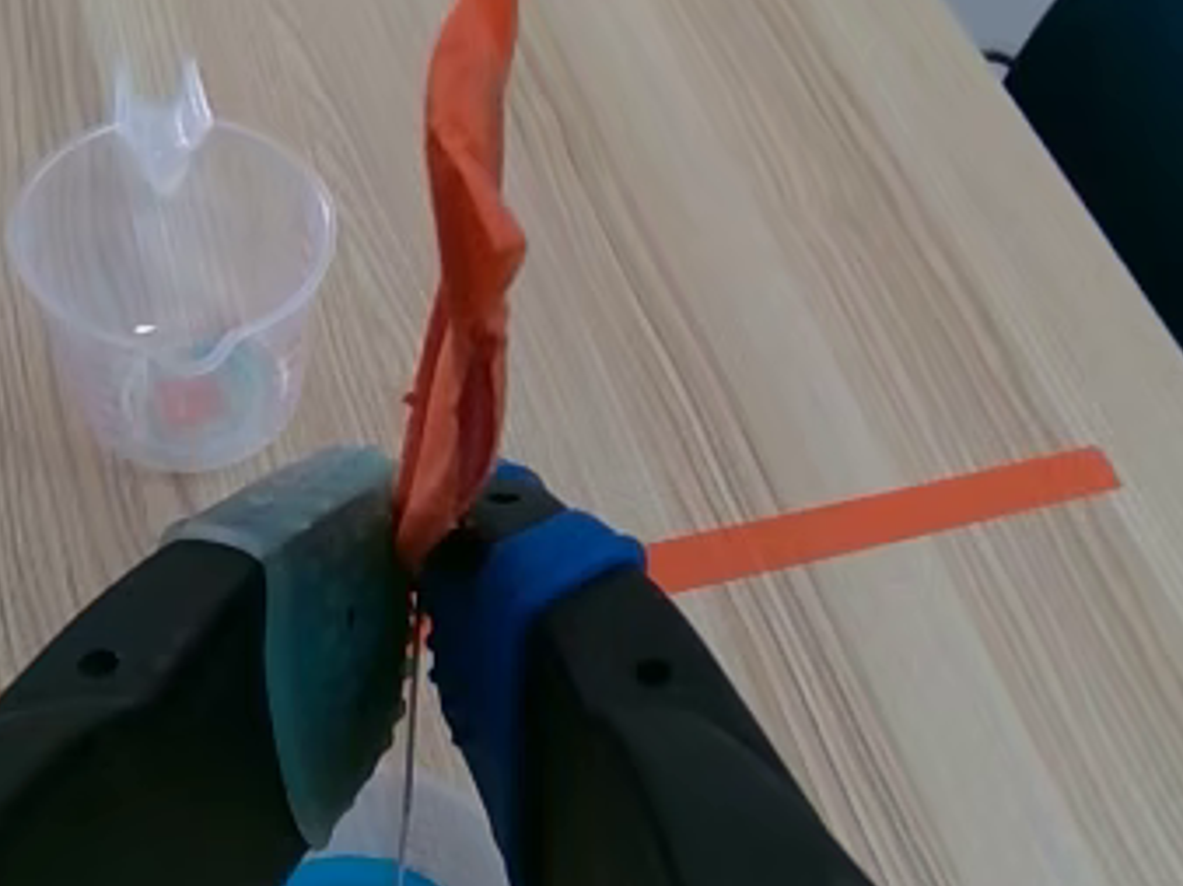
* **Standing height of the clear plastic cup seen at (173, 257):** 87 mm
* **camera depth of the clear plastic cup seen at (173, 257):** 483 mm
